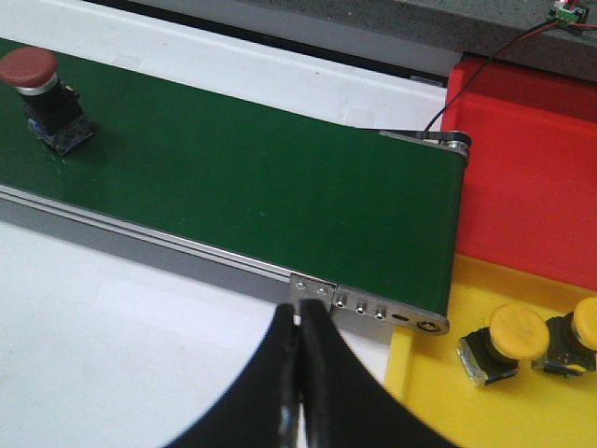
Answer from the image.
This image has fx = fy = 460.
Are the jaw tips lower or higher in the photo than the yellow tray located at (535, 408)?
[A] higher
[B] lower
[A]
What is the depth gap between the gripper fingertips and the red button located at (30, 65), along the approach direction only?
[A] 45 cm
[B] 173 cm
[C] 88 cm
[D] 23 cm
[D]
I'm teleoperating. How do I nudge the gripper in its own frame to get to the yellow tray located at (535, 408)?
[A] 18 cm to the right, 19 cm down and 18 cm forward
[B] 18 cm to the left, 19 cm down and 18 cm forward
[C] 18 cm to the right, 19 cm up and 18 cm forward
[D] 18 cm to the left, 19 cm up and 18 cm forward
[A]
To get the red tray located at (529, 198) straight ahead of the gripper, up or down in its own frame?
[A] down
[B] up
[A]
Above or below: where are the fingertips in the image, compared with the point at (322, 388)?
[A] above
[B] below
[A]
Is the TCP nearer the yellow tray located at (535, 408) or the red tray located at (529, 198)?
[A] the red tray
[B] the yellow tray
[B]
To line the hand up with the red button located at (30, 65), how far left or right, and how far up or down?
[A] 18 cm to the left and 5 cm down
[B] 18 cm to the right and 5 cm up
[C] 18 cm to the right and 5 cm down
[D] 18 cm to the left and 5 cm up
[D]
